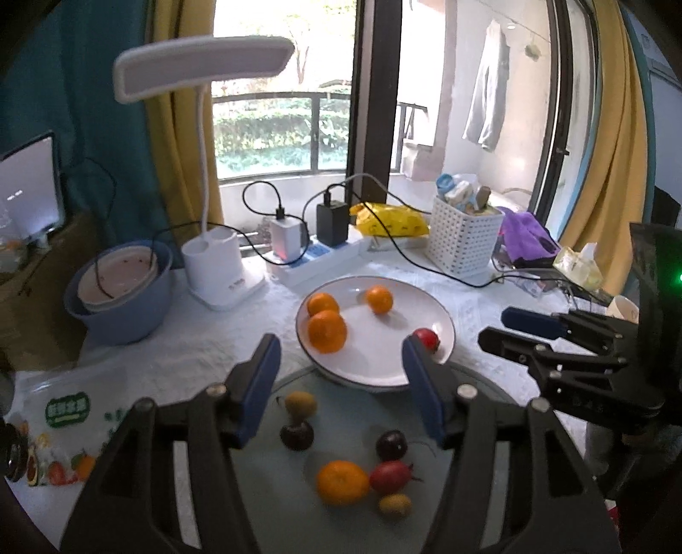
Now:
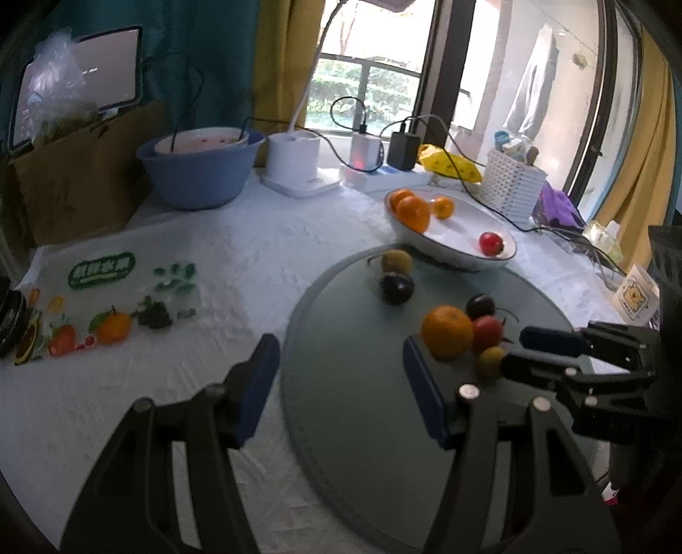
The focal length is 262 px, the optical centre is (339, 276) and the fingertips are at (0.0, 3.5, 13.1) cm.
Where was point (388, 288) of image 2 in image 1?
[285, 442]
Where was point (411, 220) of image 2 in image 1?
[322, 343]
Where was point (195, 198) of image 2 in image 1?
[123, 338]
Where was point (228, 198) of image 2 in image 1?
[153, 327]
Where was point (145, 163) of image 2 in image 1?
[71, 315]
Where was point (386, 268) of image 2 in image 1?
[290, 411]
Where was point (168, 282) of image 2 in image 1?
[115, 429]
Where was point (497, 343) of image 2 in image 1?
[400, 488]
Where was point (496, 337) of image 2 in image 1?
[400, 484]
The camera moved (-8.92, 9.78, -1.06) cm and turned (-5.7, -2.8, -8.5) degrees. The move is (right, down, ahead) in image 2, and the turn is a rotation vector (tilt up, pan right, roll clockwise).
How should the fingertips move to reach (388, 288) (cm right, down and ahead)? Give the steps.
Same point in image 1: (285, 442)
Lens distortion: too large to triangulate
Depth ≈ 20.0 cm
Right of the camera ≈ 3.9 cm
Down from the camera ≈ 1.0 cm
Offset = (right, down, depth) − fingertips = (3.9, 1.0, 20.0) − (0.0, 3.5, 13.1) = (3.9, -2.5, 6.9) cm
Is that point where the fingertips would close? no
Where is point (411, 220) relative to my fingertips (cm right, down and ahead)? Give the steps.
Same point in image 1: (322, 343)
Lens distortion: small
Without the rotation = (322, 343) rotated by (5.7, 2.8, 8.5) degrees = (327, 314)
Parallax in y = 314 − 220 = 94 px
Pixels from centre = 314 − 276 = 38 px
Depth = (focal length × move down − pixels from centre × move ahead) / parallax = (262 × 9.78 − 38 × (-1.06)) / 94 = (2562.36 − (-40.28)) / 94 = 2602.64 / 94 = 27.7 cm
Right of the camera ≈ 8.0 cm
Down from the camera ≈ -6.2 cm
Offset = (right, down, depth) − fingertips = (8.0, -6.2, 27.7) − (0.0, 3.5, 13.1) = (8.0, -9.7, 14.6) cm
Is that point where the fingertips would close? no
